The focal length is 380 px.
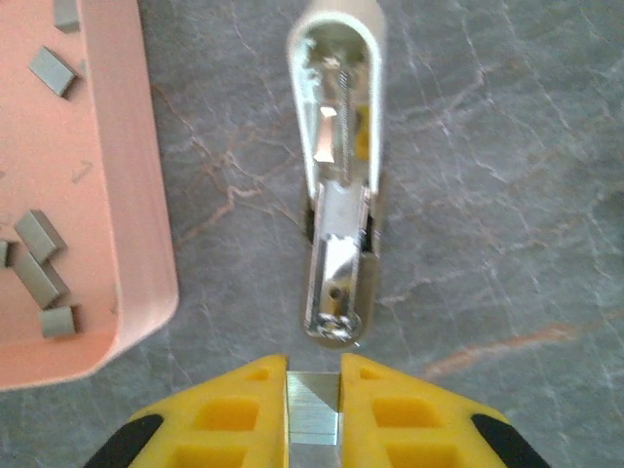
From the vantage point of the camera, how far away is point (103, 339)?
0.539 feet

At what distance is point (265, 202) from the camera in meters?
0.156

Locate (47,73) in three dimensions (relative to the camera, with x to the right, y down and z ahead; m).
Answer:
(-0.123, -0.072, 0.172)

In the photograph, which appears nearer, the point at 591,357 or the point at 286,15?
the point at 591,357

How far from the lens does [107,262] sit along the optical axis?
16.9 centimetres

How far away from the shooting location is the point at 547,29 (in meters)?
0.134

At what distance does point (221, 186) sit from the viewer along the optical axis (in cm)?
16.0

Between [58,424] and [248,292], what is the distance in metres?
0.115

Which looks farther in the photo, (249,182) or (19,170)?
(19,170)

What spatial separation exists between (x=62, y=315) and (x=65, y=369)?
4.7cm

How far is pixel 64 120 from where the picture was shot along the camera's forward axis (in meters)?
0.176

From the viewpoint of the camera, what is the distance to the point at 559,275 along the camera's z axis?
13.2 centimetres

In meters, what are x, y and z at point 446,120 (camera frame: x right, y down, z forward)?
(0.048, -0.041, 0.141)

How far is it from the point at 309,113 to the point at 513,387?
0.386ft

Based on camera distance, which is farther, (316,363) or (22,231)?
(22,231)

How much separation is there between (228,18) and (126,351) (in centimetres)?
15.2

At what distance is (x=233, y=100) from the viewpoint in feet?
0.524

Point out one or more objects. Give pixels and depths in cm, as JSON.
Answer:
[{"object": "salmon-pink tray", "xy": [137, 195], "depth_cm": 13.9}, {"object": "stapler", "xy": [336, 186], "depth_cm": 12.7}]
